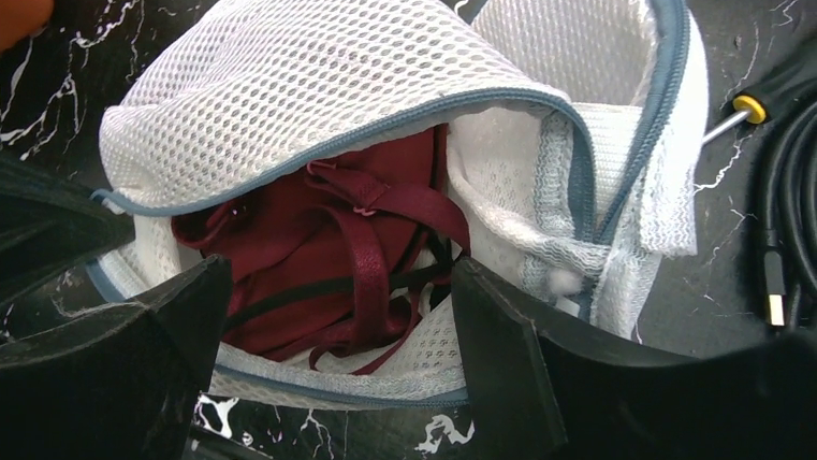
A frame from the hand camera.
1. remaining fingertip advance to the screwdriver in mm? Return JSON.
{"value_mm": 74}
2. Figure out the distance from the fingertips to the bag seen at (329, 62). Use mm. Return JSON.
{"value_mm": 62}
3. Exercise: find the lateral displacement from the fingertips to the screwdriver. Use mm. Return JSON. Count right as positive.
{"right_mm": 176}
